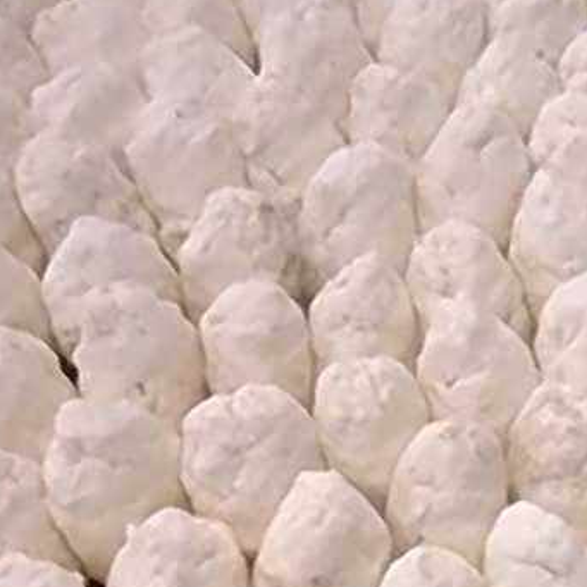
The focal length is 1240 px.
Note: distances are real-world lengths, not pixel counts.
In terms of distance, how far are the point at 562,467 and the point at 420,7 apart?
0.341 meters

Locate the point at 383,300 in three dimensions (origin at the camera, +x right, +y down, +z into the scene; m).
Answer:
(0.051, 0.004, 0.705)

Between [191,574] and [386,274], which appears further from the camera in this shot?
[386,274]

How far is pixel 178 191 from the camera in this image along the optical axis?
2.516 ft

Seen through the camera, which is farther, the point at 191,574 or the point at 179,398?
the point at 179,398

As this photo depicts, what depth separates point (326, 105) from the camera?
0.815 m

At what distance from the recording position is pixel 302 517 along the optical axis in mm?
606

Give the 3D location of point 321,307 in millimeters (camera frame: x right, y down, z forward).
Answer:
(16, 8, 704)

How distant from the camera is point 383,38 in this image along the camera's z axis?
33.13 inches

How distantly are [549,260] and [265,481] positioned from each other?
0.696 ft

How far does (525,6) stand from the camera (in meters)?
0.819

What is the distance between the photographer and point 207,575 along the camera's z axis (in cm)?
60.4

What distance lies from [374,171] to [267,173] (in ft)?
0.234

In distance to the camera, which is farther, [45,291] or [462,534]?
[45,291]

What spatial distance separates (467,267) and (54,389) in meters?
0.238

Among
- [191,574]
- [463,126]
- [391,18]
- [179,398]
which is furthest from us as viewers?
[391,18]

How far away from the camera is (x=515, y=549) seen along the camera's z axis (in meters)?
0.589

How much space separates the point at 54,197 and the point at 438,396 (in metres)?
0.258

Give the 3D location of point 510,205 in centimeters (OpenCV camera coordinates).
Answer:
(13.0, -5.2, 74.7)

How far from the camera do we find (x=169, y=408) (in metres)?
0.680

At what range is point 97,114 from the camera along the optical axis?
31.10 inches

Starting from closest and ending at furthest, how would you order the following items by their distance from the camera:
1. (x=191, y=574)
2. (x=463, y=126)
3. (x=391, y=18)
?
(x=191, y=574) → (x=463, y=126) → (x=391, y=18)

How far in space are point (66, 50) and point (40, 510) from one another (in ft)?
1.110
